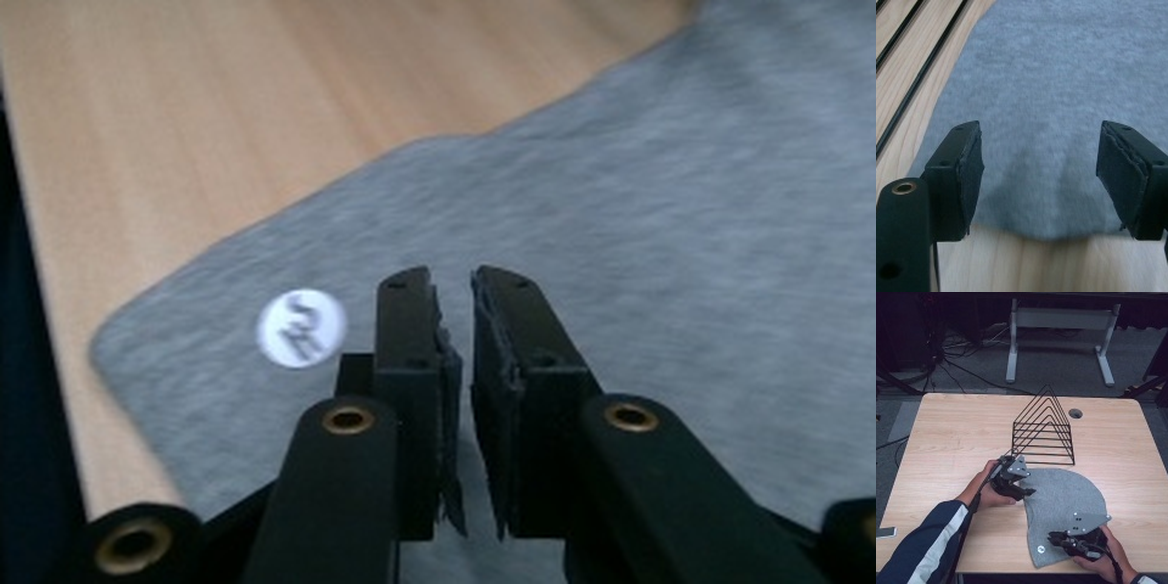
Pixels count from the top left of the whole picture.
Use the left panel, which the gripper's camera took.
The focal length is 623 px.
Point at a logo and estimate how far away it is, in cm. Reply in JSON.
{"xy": [300, 325], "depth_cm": 13.5}
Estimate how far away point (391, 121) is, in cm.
16.3
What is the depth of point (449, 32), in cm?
17.8
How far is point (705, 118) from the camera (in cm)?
15.1
